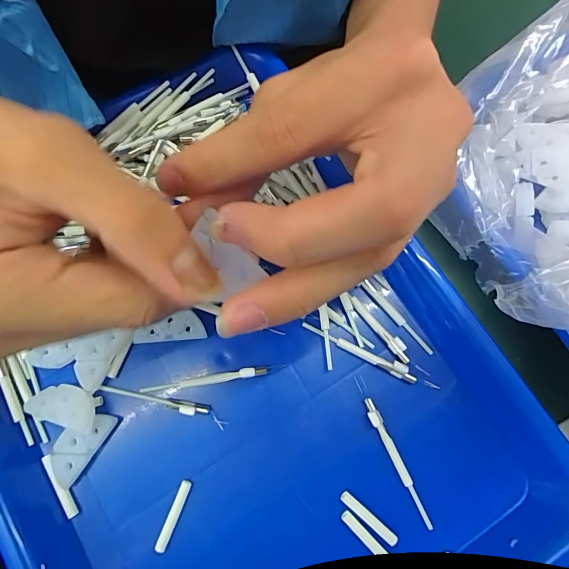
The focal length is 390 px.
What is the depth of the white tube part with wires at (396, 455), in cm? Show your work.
Opposite edges: (364, 397), (431, 530)
True size ≈ 7.9 cm
Size in the image = sqrt((431 - 364)^2 + (530 - 397)^2) = 149 px
Distance from the camera = focal length * true size / size in the image = 390 * 7.9 / 149 = 20.7 cm
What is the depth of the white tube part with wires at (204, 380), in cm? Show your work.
Opposite edges: (141, 393), (286, 365)
True size ≈ 8.1 cm
Size in the image = sqrt((286 - 141)^2 + (393 - 365)^2) = 148 px
Distance from the camera = focal length * true size / size in the image = 390 * 8.1 / 148 = 21.3 cm
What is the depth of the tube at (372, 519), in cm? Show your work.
Opposite edges: (341, 494), (397, 543)
True size ≈ 3.8 cm
Size in the image = sqrt((397 - 341)^2 + (543 - 494)^2) = 74 px
Distance from the camera = focal length * true size / size in the image = 390 * 3.8 / 74 = 20.0 cm
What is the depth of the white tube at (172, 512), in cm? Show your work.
Opposite edges: (189, 480), (157, 553)
True size ≈ 4.1 cm
Size in the image = sqrt((189 - 157)^2 + (553 - 480)^2) = 80 px
Distance from the camera = focal length * true size / size in the image = 390 * 4.1 / 80 = 20.0 cm
